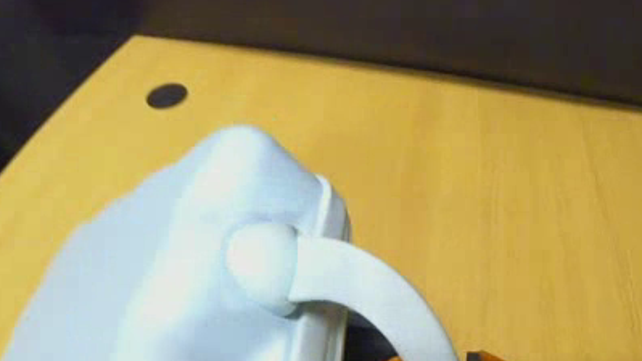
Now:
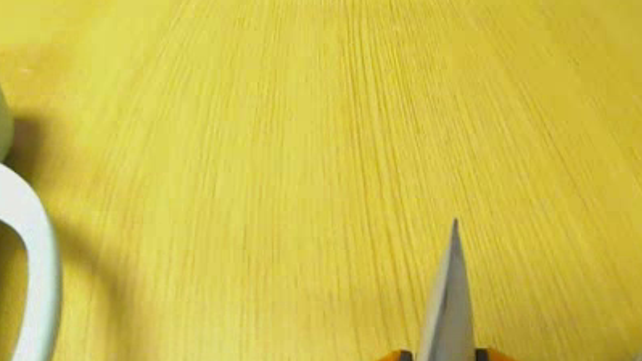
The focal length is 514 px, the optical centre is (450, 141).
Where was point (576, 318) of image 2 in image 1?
out of view
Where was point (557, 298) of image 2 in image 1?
out of view
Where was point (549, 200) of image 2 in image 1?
out of view
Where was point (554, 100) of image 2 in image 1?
out of view
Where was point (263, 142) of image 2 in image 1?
[577, 359]
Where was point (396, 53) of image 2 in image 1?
out of view
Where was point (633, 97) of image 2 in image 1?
out of view
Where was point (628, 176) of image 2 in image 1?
out of view
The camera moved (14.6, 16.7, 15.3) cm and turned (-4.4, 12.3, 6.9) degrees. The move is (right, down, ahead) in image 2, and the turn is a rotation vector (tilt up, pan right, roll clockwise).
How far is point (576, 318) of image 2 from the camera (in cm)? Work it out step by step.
Match in image 1: out of view, so can't triangulate
Depth by eye ≈ 22.9 cm
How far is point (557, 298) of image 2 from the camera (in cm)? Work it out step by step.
Match in image 1: out of view, so can't triangulate
Depth by eye ≈ 23.5 cm
